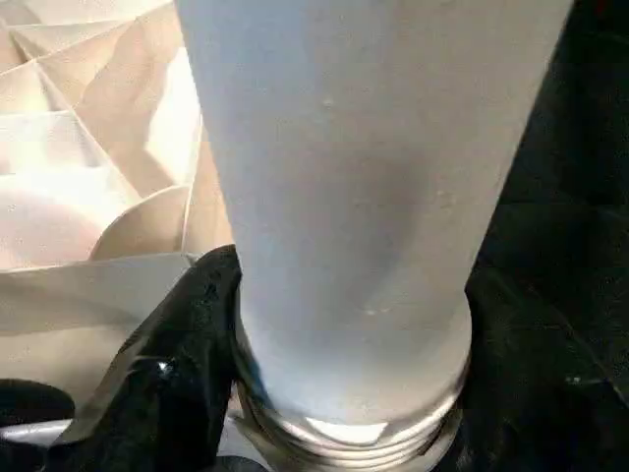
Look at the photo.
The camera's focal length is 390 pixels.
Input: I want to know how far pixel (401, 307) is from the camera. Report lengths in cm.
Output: ~6.1 cm
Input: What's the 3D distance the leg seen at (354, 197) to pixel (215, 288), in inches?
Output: ~1.7 in
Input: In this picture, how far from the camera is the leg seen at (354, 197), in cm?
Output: ~4.8 cm
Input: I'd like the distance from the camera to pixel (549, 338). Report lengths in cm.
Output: ~6.8 cm
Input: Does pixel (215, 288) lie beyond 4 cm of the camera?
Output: yes
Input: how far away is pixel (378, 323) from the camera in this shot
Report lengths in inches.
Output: ~2.4 in
